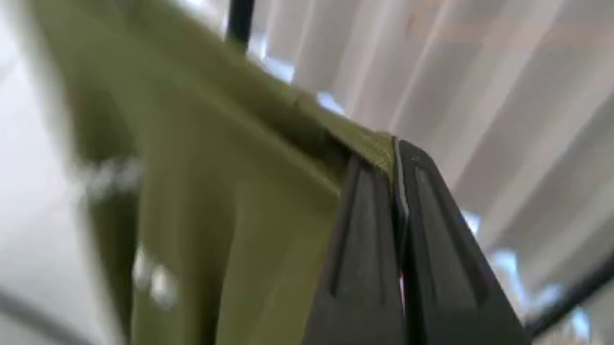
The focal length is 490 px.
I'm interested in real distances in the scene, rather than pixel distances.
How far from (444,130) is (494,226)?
1.030ft

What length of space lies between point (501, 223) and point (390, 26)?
64.3 centimetres

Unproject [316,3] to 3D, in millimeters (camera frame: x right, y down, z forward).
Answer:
(30, -520, 1499)

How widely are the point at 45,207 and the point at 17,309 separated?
0.879 feet

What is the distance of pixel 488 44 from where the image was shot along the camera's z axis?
1.198 m

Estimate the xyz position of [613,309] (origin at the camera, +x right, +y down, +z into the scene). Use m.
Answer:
(0.812, 0.365, 1.227)

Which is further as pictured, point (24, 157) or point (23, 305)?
point (24, 157)

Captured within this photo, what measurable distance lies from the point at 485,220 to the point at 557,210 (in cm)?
23.7

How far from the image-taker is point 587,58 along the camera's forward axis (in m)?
1.030

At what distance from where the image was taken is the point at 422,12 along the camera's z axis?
4.218 feet

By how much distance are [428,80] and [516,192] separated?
389 millimetres

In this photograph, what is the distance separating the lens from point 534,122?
118.8 cm

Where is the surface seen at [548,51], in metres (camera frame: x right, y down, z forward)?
(0.558, -0.280, 1.082)

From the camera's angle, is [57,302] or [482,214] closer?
[57,302]

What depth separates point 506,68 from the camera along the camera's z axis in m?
1.175

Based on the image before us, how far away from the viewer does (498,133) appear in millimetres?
1263

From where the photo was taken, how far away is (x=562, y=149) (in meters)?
1.130

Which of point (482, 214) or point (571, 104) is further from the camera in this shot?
point (482, 214)

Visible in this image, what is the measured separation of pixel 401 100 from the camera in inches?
57.71

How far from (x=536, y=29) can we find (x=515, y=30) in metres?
0.053

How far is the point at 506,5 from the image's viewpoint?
1.119 metres
